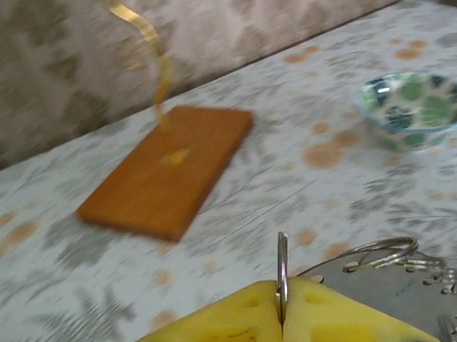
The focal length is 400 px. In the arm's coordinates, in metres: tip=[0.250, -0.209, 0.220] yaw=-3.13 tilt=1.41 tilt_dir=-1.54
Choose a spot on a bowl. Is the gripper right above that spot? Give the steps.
Bowl: at (414, 103)
Spot straight below the gripper: below the image
Offset right in the image ≈ 0.142 m
Offset up in the image ≈ 0.368 m
Image right, in the arm's axes = (cos(yaw), sin(yaw)) = (cos(-3.13), sin(-3.13)) = (-1.000, -0.012)
Image up, in the arm's axes = (-sin(yaw), cos(yaw)) = (0.012, -1.000)
Move = offset right * image right + offset up * image up = 0.142 * (-1.000, -0.012) + 0.368 * (0.012, -1.000) = (-0.138, -0.370) m
New position = tip + move = (0.250, -0.209) + (-0.138, -0.370) = (0.112, -0.579) m
Distance to move = sqrt((-0.138)^2 + (-0.370)^2) = 0.395 m
Lined up (within 0.02 m)? 0.395 >= 0.02, so no
